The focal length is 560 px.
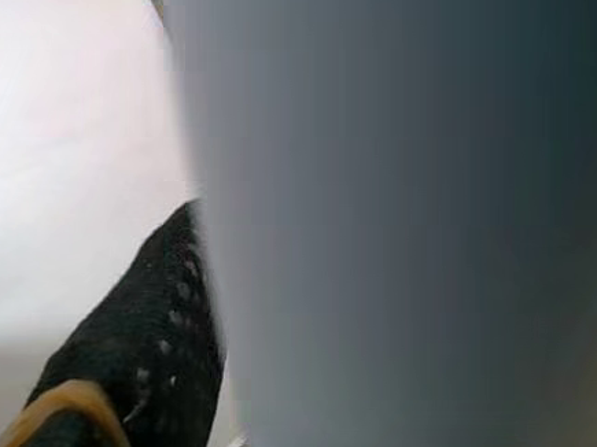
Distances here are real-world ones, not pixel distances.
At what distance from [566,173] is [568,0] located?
0.046ft

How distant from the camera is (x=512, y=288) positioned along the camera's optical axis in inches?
1.99

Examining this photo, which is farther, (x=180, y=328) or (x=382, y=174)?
(x=180, y=328)

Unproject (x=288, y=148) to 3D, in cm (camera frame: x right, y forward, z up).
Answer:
(-0.1, 5.1, 0.7)

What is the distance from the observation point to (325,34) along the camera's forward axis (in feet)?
0.146

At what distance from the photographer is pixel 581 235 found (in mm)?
48

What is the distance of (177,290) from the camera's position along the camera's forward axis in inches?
2.81

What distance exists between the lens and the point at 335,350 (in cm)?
5.9

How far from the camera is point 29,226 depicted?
2.830 feet

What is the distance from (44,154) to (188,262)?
85.9 cm

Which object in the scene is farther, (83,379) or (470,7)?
(83,379)

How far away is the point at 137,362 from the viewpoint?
0.064 meters

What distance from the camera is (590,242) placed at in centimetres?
4.9

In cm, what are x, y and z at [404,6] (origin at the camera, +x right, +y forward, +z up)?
(0.8, 4.1, 1.7)

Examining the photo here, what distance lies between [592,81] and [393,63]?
0.016 meters

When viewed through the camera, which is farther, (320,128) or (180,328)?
(180,328)

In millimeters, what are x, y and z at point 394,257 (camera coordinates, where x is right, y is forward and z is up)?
(9, 51, -3)

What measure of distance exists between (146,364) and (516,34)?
0.051 m

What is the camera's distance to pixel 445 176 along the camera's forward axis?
4.6 cm

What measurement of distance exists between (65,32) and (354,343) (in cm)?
87.8

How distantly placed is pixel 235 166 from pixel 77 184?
0.894 m
